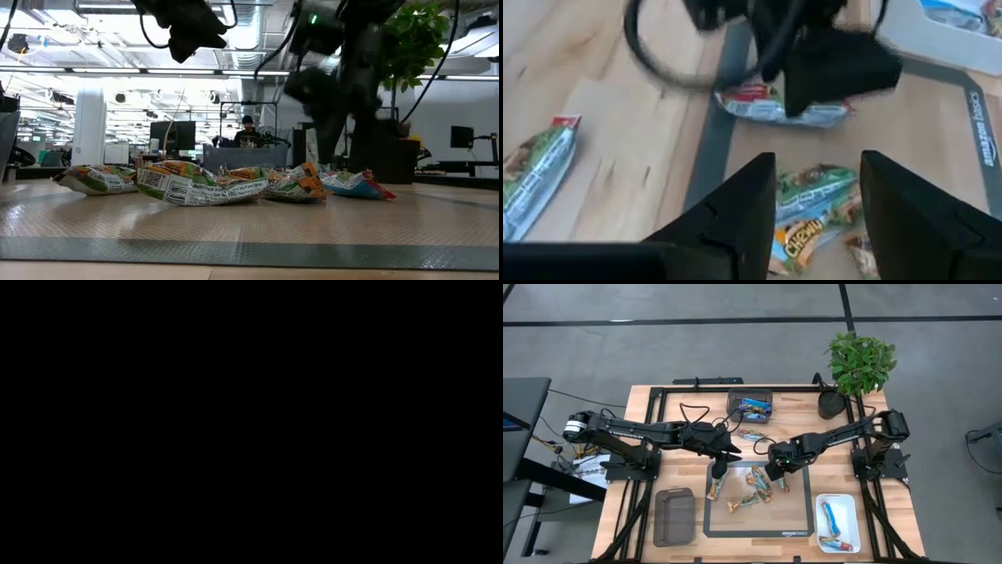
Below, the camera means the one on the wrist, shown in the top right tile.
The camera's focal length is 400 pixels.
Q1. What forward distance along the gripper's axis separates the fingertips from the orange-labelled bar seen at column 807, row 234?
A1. About 141 mm along the axis.

